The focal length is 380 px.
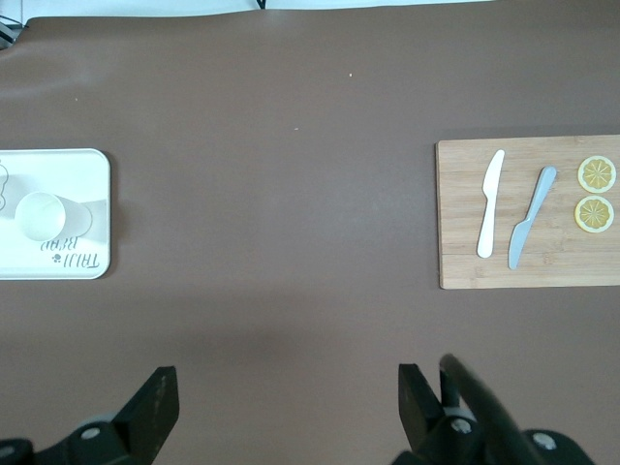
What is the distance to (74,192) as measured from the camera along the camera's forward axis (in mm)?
634

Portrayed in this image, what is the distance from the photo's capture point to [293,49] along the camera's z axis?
2.049 ft

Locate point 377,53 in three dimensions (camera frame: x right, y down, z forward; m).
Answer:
(0.108, -0.299, 0.618)

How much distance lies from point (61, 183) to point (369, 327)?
1.886 feet

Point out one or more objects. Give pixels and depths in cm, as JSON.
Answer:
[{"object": "tray", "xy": [48, 164], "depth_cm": 63.6}, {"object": "cup", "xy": [41, 216], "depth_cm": 57.4}]

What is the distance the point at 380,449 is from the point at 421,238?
35.2 centimetres

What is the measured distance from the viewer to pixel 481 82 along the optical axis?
2.001 feet

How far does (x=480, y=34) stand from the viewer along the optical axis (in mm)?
611

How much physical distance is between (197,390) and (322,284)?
27.5cm

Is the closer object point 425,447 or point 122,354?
point 425,447

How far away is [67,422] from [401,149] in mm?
727

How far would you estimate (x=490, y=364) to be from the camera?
60.2cm

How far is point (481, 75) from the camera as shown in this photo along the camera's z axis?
61.0 cm

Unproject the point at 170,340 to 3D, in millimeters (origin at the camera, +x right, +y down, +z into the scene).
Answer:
(-239, 179, 626)

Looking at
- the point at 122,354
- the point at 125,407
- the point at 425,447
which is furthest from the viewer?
the point at 122,354

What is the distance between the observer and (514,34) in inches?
23.96

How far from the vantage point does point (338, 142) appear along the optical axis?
61.9 centimetres
